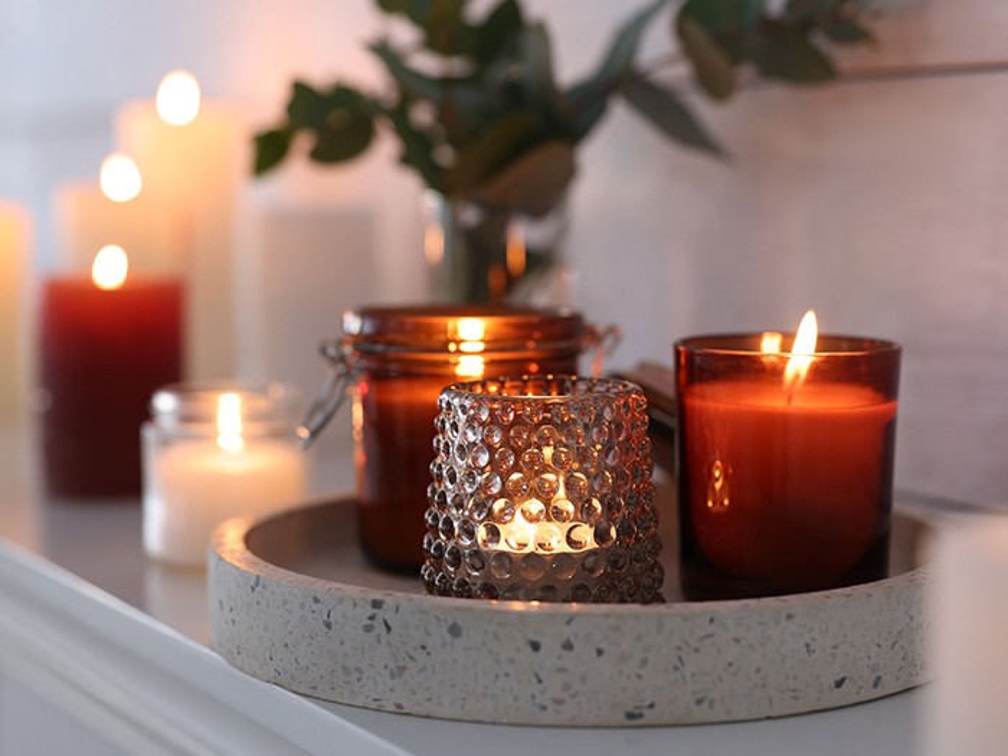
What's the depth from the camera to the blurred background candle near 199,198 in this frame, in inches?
50.2 in

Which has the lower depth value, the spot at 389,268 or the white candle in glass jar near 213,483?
the white candle in glass jar near 213,483

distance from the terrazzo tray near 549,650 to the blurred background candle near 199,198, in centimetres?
70.5 cm

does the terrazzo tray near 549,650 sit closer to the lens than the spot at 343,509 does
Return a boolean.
true

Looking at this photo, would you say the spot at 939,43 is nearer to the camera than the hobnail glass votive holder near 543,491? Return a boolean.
false

